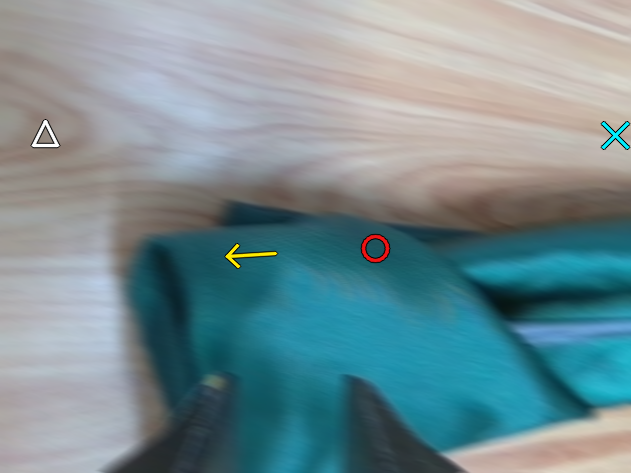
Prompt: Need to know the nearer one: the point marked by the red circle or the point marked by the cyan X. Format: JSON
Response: {"value": "point marked by the red circle"}

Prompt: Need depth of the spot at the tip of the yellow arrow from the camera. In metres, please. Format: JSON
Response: {"value_m": 0.182}

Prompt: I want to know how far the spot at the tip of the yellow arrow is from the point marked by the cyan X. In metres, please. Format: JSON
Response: {"value_m": 0.144}

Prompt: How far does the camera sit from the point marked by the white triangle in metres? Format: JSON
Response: {"value_m": 0.161}

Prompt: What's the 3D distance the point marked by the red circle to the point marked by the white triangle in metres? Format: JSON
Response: {"value_m": 0.087}

